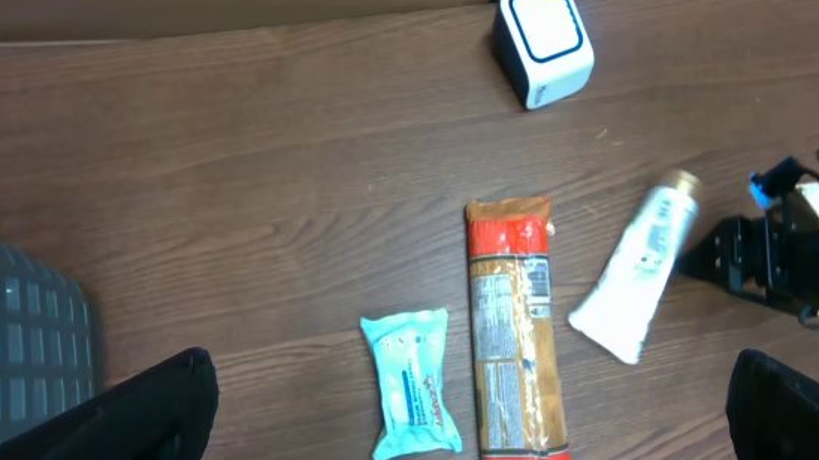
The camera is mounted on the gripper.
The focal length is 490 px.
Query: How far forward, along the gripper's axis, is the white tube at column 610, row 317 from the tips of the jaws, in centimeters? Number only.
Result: 32.8
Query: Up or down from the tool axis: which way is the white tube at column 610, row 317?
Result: down
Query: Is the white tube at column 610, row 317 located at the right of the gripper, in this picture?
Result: yes
